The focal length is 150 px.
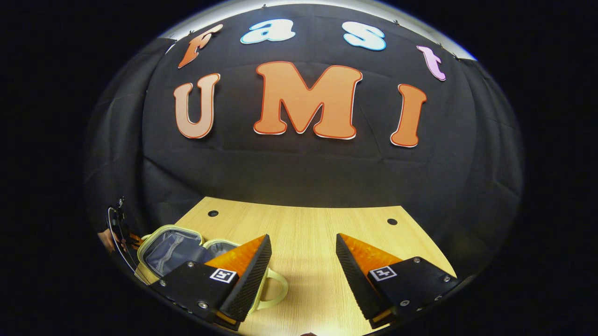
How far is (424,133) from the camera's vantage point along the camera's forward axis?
44.9 cm

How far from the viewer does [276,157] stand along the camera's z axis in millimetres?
541

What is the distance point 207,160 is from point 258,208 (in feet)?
1.109

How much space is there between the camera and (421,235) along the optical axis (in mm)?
456

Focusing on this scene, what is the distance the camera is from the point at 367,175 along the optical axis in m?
0.568

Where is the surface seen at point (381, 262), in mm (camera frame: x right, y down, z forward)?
(59, 75, 80)

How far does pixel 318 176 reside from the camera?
579 mm

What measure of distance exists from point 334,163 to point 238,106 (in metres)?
0.421

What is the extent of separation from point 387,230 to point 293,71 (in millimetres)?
771

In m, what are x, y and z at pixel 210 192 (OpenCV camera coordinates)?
(-0.460, 0.115, 0.656)

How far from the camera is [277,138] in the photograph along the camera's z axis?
19.81 inches

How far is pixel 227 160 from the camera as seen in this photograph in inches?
21.85

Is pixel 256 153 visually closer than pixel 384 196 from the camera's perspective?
Yes

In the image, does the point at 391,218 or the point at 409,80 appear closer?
the point at 409,80

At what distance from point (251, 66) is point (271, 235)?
0.690 metres

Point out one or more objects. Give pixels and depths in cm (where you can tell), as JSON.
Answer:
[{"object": "wooden table", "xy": [303, 233], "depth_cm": 53.1}, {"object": "small yellow-green suitcase", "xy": [170, 247]}]

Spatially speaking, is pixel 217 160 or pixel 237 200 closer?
pixel 217 160

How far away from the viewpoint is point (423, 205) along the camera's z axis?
64.3 centimetres
